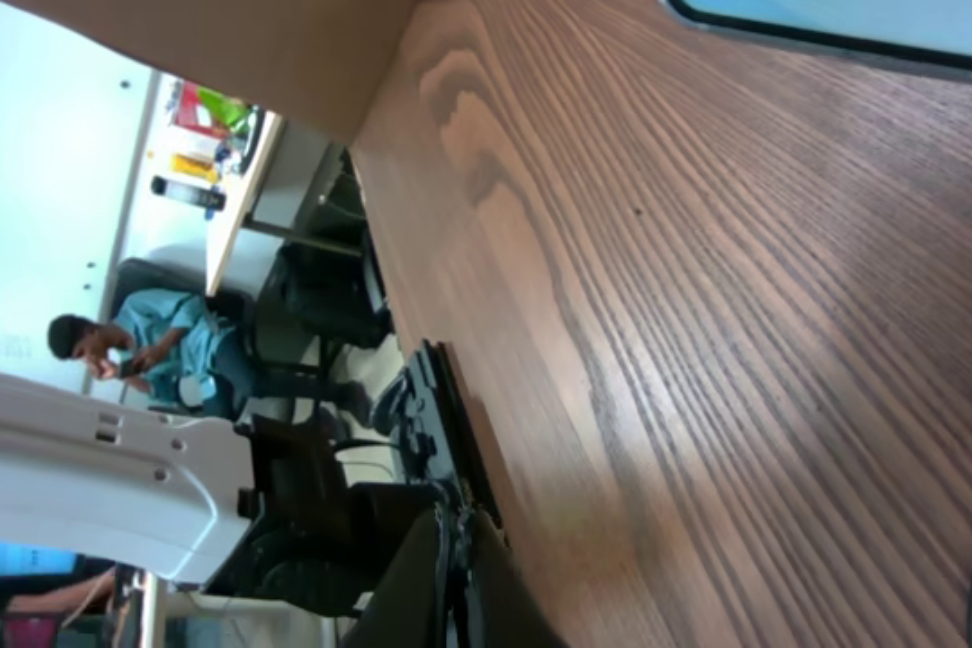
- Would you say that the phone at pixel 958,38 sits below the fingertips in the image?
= no
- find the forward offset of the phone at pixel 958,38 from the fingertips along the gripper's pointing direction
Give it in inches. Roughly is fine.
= 6
